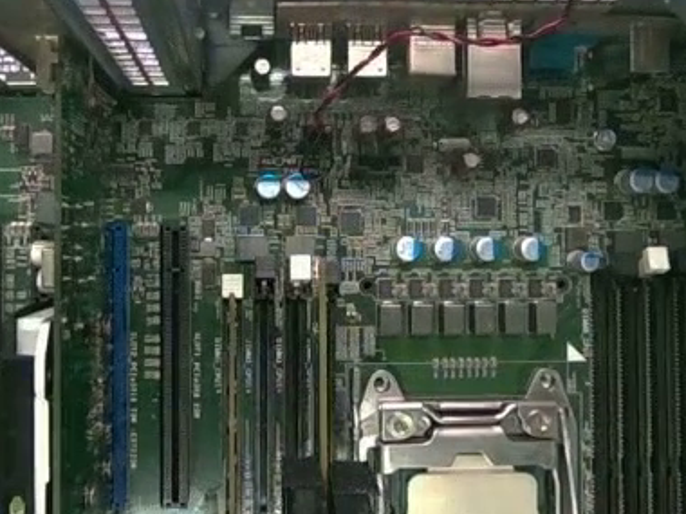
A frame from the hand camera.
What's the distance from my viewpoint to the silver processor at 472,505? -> 24 centimetres
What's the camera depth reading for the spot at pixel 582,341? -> 25 centimetres
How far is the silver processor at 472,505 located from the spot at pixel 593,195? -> 11 centimetres
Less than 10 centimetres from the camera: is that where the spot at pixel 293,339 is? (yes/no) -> No
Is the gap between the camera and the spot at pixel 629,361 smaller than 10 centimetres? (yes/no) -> No
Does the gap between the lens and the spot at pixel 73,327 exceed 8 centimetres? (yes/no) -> Yes
